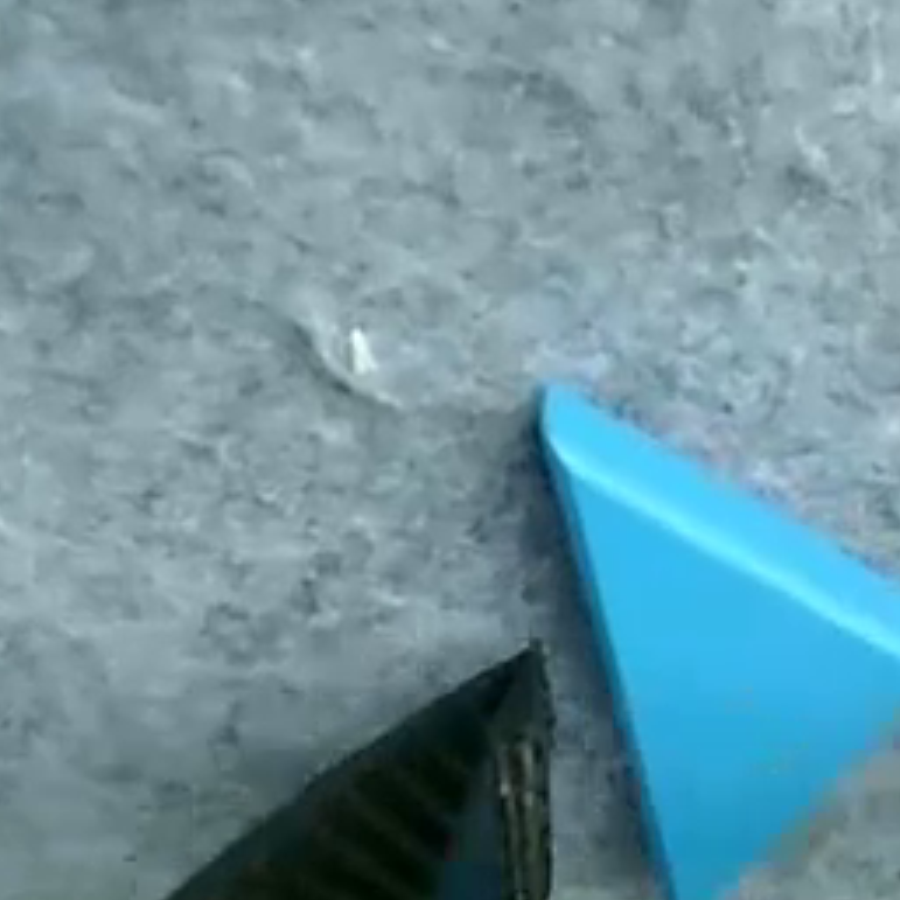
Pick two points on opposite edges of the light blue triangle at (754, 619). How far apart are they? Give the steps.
True size ≈ 2.4 cm
Edge pixels: (605, 661), (899, 580)
Apparent size = √((899 - 605)² + (661 - 580)²) = 305 px
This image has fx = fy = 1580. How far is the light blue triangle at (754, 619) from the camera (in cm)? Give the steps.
Depth = focal length · true size / apparent size = 1580 · 2.4 / 305 = 12.4 cm
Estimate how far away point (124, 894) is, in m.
0.136
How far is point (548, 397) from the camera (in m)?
0.111
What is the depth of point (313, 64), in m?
0.099
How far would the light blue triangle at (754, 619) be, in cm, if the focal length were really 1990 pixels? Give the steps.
Depth = focal length · true size / apparent size = 1990 · 2.4 / 305 = 15.7 cm
